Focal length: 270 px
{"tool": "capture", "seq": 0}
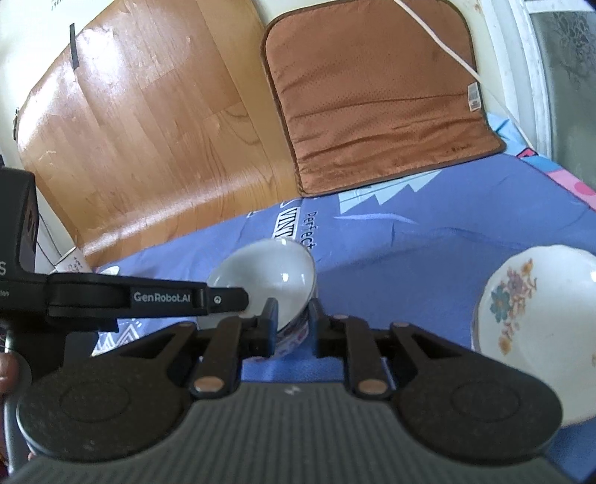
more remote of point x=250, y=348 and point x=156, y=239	point x=156, y=239
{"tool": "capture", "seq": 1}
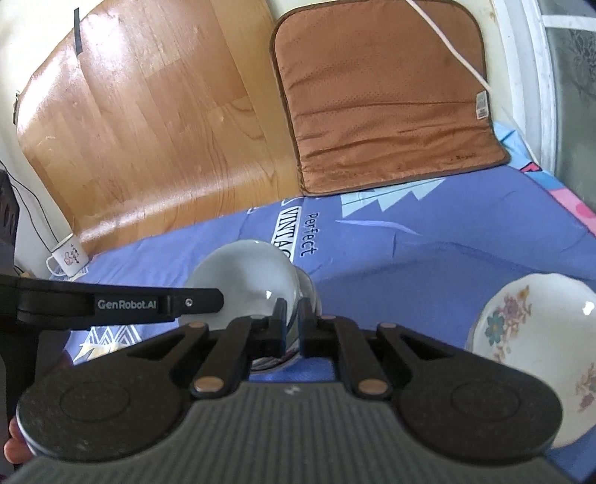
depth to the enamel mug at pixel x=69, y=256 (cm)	53.8
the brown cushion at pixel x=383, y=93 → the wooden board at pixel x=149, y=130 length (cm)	45.3
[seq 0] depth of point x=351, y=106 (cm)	42.3
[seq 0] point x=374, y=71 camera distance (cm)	38.1
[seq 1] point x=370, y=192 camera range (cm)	39.1
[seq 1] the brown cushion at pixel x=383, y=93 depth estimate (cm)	39.4
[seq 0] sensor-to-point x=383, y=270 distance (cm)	22.9
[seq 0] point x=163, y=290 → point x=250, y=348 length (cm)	5.8
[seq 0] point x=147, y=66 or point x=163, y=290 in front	point x=163, y=290
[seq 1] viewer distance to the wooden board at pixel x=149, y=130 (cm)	49.0
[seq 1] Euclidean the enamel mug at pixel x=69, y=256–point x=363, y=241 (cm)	68.4
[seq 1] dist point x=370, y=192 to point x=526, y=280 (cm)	27.7
